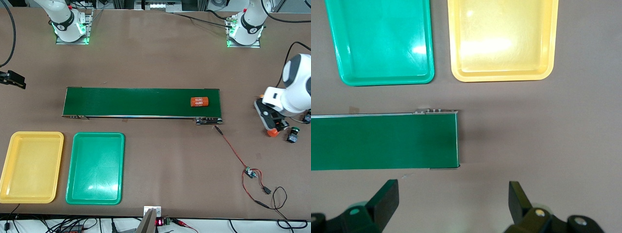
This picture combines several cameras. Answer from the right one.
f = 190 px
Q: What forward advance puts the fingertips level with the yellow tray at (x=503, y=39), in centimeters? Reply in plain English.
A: Only counting the approach direction, the yellow tray at (x=503, y=39) is forward of the fingertip plane by 35.7 centimeters.
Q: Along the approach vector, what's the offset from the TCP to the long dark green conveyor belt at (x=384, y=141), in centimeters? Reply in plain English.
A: Depth-wise, along the approach, the long dark green conveyor belt at (x=384, y=141) lies in front of the fingers by 32.6 centimeters.
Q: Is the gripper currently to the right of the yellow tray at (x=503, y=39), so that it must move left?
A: no
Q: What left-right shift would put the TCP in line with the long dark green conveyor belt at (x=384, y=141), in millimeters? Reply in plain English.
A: The lateral move that lines the hand up with the long dark green conveyor belt at (x=384, y=141) is 205 millimeters to the left.
